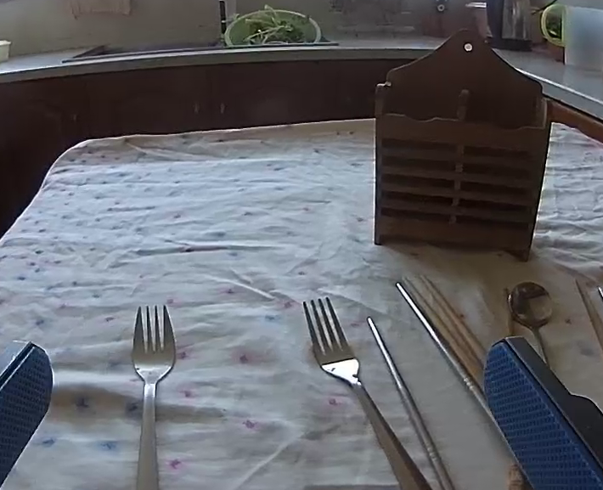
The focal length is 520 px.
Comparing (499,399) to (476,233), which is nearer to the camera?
(499,399)

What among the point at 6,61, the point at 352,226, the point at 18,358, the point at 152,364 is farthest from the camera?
the point at 6,61

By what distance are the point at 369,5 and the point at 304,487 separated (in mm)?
1732

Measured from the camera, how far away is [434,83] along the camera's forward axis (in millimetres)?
448

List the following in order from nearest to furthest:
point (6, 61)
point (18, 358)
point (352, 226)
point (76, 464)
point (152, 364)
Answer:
point (18, 358) → point (76, 464) → point (152, 364) → point (352, 226) → point (6, 61)

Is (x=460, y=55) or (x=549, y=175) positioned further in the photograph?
(x=549, y=175)

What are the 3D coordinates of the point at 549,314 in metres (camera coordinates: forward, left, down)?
(0.353, -0.182, 0.054)

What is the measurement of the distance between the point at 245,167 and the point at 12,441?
57.2 cm

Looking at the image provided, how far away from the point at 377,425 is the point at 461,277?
0.178m

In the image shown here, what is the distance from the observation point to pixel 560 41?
1.113 metres

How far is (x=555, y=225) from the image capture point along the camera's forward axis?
0.486 m

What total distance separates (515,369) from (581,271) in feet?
1.207

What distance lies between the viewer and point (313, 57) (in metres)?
1.355

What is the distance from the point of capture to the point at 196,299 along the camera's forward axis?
0.384 meters

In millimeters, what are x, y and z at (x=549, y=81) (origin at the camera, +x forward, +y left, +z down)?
(961, -518, -324)

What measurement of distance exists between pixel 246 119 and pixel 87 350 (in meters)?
1.183

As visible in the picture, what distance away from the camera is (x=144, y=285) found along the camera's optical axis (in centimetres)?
39.9

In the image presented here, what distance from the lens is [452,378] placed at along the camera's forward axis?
308 mm

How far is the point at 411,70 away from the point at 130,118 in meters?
1.125

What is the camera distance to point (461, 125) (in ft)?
1.309

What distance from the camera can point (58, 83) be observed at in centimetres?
131.8

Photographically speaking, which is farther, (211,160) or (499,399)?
(211,160)

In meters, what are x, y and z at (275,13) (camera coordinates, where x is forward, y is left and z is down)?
(1.599, 0.078, -0.756)
